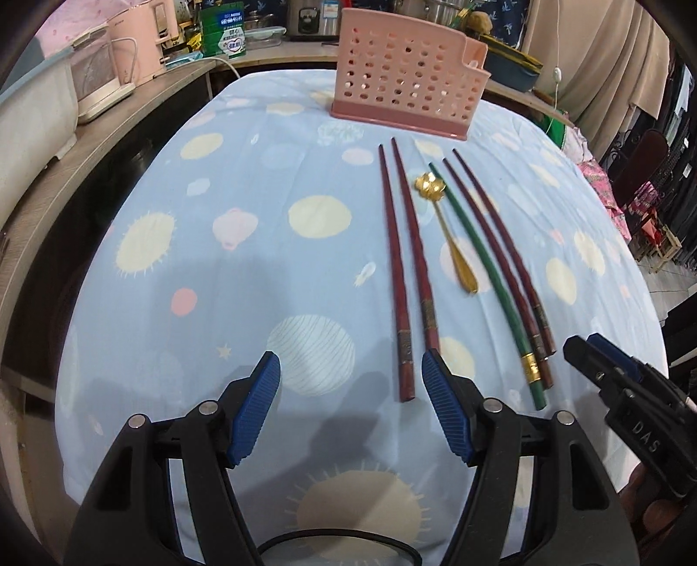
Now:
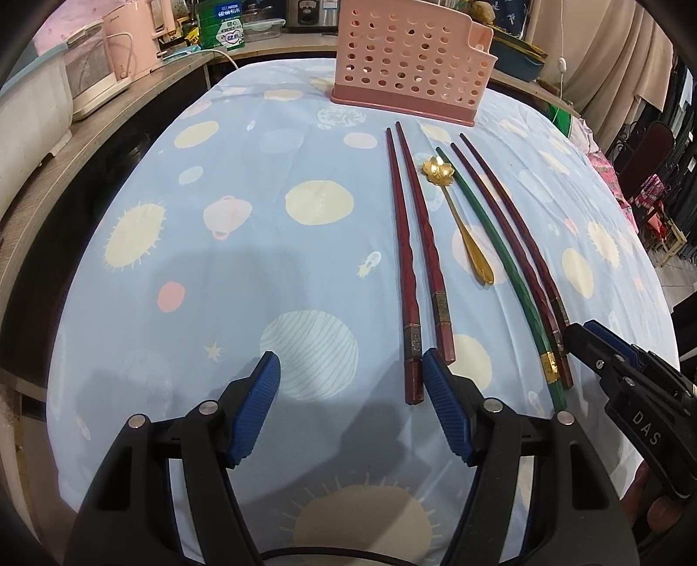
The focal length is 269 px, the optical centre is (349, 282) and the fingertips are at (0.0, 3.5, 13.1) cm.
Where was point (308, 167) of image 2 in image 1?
[309, 182]
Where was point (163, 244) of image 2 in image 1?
[174, 253]
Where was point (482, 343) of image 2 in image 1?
[466, 345]
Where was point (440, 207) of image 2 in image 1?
[431, 220]
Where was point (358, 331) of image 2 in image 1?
[355, 334]
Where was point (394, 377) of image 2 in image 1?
[388, 377]
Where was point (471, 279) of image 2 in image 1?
[457, 288]
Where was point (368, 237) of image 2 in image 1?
[363, 250]
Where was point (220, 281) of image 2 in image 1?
[229, 288]
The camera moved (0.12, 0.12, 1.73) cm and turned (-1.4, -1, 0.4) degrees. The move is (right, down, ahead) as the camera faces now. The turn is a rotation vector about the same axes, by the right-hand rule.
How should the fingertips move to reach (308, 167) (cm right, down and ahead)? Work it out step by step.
In image 1: (309, 182)
Lens distortion: small
With the camera's turn undone = (309, 182) rotated by (1.4, 1, -0.4) degrees = (313, 175)
Shift in y = 175 - 167 = 8 px, too small to triangulate
Estimated depth: about 19.4 cm
Right of the camera: about -3.2 cm
Down from the camera: about -9.0 cm
Offset = (right, down, depth) - fingertips = (-3.2, -9.0, 19.4) - (0.0, 3.5, 13.1) = (-3.2, -12.5, 6.3) cm
Is that point where the fingertips would close? no
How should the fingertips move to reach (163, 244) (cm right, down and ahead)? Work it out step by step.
In image 1: (174, 253)
Lens distortion: too large to triangulate
Estimated depth: about 15.0 cm
Right of the camera: about -12.7 cm
Down from the camera: about -2.6 cm
Offset = (right, down, depth) - fingertips = (-12.7, -2.6, 15.0) - (0.0, 3.5, 13.1) = (-12.7, -6.1, 1.9) cm
Is that point where the fingertips would close? no
